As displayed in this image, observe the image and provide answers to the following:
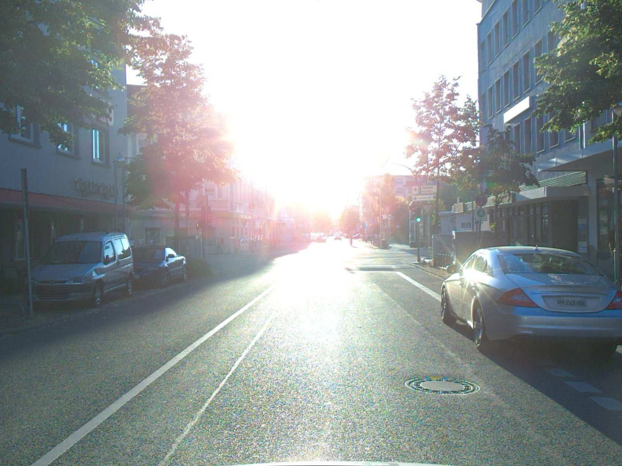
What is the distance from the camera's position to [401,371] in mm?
7142

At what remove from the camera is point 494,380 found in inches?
269

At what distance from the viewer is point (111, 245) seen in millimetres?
16220

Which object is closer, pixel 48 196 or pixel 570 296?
pixel 570 296

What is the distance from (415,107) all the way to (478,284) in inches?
948

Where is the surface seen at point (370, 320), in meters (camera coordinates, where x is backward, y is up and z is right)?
(-11.48, -1.53, 1.09)

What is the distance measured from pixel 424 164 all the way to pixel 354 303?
701 inches

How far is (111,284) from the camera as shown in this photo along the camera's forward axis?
16.0 metres

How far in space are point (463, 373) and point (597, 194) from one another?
59.5ft

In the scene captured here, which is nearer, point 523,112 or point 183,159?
point 183,159

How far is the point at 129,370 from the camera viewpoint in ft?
23.7

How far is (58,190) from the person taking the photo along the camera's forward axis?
77.0 ft

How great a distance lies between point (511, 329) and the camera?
7.79m

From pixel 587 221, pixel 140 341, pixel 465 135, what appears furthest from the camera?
pixel 465 135

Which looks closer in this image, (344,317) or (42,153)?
(344,317)

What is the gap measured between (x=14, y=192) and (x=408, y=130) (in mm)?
19528

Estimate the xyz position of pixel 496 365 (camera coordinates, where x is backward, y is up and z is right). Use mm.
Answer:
(-7655, -1540, 2261)

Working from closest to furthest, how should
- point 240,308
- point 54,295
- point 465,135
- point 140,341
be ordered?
point 140,341 < point 240,308 < point 54,295 < point 465,135

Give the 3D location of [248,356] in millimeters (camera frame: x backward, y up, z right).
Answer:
(-7857, -1473, -775)

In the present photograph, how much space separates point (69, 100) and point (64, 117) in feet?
1.25

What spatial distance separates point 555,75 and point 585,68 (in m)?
1.22

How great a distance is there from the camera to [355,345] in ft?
28.7

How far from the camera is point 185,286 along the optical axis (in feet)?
70.1
